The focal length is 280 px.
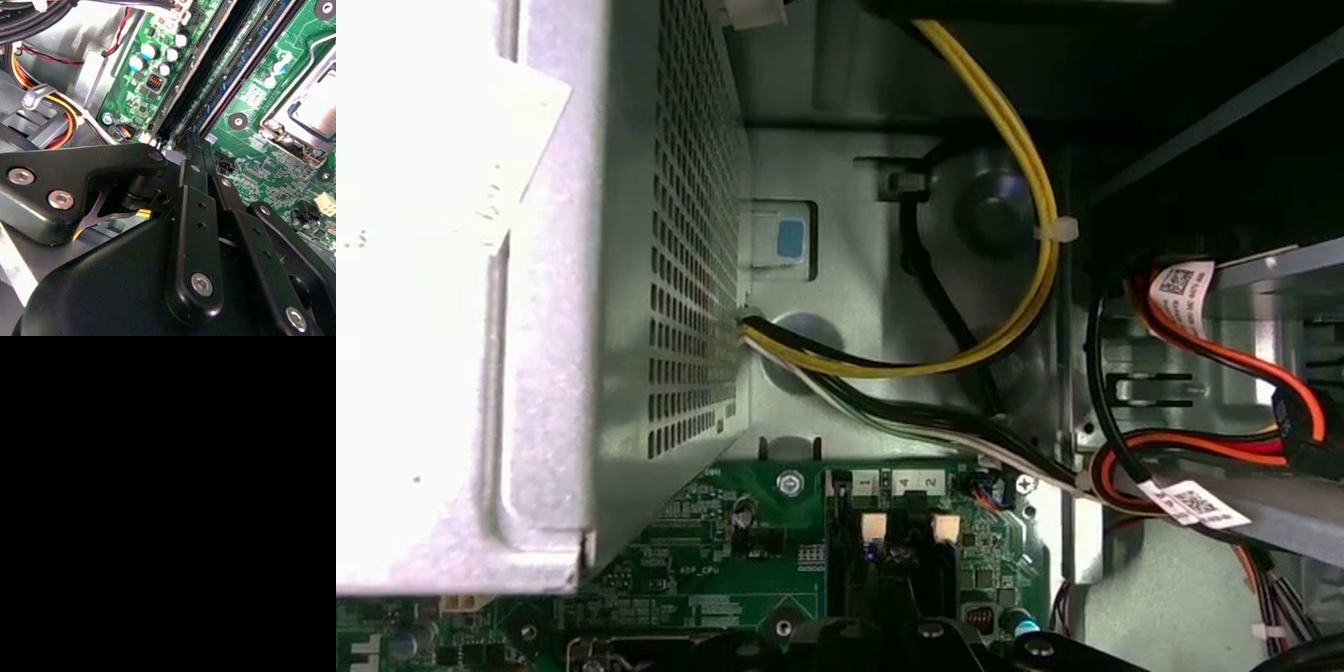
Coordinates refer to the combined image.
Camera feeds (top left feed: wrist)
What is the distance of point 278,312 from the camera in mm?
66

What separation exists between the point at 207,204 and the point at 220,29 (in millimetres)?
99

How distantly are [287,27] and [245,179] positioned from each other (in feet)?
0.328

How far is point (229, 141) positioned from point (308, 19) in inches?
3.18

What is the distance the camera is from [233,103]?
17.1 centimetres

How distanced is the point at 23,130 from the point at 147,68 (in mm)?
106

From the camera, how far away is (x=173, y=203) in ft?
0.335

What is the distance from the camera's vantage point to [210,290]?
65mm

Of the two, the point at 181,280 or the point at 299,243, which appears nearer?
the point at 181,280

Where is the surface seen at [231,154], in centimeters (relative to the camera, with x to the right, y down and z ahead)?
(4.4, -0.9, 19.0)

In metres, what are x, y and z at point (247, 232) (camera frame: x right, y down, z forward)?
(0.026, 0.022, 0.092)

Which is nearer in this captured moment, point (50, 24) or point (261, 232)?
point (261, 232)

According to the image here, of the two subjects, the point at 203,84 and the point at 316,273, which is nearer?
the point at 316,273

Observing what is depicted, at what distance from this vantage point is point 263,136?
17.8cm

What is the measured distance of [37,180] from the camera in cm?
7.7

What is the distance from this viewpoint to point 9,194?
0.069 m

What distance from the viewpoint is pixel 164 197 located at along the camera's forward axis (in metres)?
0.111
